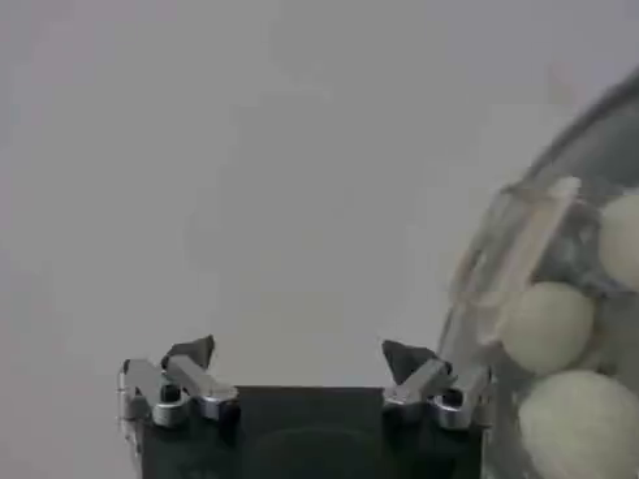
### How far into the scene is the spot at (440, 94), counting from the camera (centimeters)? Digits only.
62.4

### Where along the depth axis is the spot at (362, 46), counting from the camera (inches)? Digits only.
24.5

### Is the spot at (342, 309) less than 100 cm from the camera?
Yes

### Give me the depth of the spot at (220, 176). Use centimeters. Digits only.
60.7

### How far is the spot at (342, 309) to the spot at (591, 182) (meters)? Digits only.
0.343

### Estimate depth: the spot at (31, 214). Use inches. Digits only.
22.9

